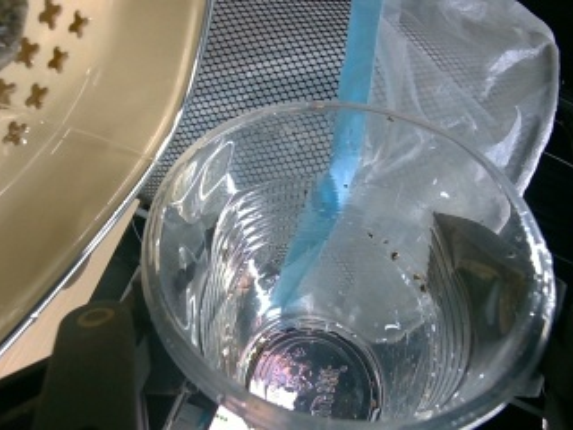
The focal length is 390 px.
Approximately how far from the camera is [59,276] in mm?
101

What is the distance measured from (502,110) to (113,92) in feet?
0.55

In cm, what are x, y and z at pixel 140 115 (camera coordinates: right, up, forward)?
(-4.6, 3.1, 12.3)

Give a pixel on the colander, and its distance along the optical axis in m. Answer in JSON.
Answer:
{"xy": [47, 180], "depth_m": 0.108}

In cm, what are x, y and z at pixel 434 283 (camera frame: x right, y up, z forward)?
(4.8, -2.3, 12.7)

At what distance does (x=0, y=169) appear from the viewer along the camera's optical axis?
100 mm

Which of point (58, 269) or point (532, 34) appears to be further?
point (532, 34)

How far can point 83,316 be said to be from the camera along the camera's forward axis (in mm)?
68

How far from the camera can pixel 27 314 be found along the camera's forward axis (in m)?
0.09

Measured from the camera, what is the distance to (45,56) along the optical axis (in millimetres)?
99

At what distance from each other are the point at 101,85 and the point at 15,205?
0.138 feet

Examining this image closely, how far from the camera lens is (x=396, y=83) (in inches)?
7.03

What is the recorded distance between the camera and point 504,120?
0.587 feet

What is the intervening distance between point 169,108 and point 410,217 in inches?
3.47

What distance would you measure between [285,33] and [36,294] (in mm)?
168

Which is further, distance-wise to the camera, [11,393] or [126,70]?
[126,70]

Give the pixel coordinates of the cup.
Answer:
(342, 296)

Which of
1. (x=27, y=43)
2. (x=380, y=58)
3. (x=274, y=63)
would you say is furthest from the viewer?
(x=274, y=63)

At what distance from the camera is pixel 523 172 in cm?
17.7
